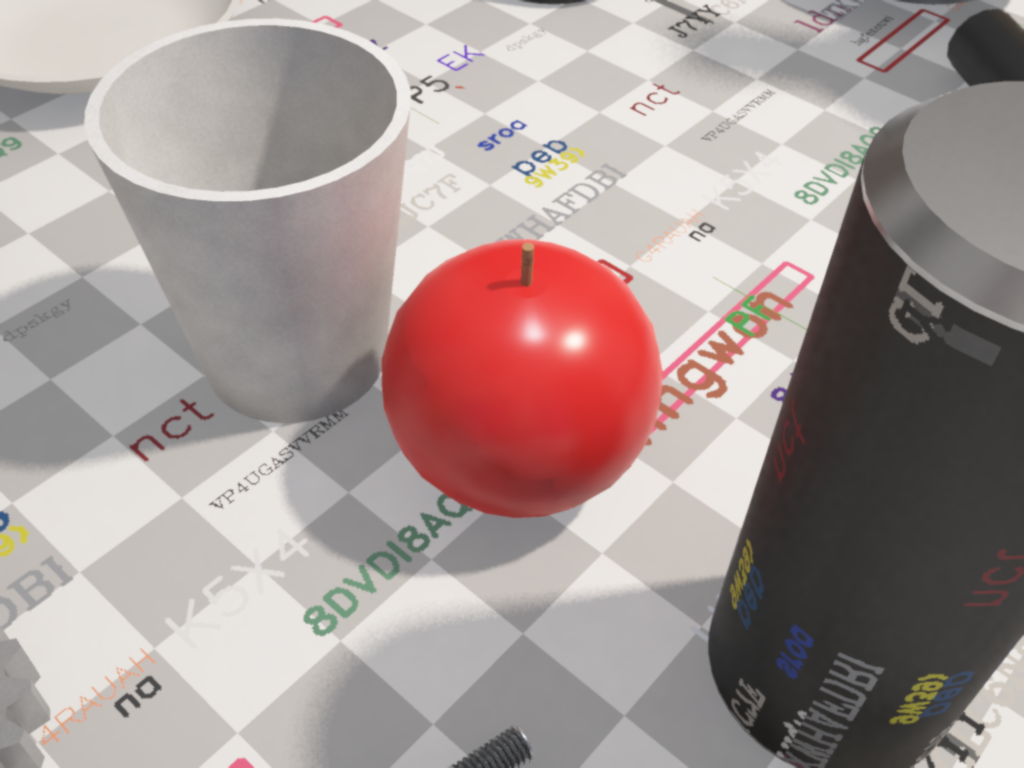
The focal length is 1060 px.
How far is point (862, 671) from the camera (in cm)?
18.3
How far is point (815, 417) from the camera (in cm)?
16.1
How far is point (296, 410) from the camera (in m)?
0.274
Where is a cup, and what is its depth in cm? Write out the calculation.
Position in the image: (272, 254)
Edges: (154, 272), (406, 146)
Size in the image = √((406 − 154)² + (272 − 146)²) = 282 px
True size ≈ 6.4 cm
Depth = focal length × true size ÷ size in the image = 1060 × 6.4 ÷ 282 = 24.1 cm
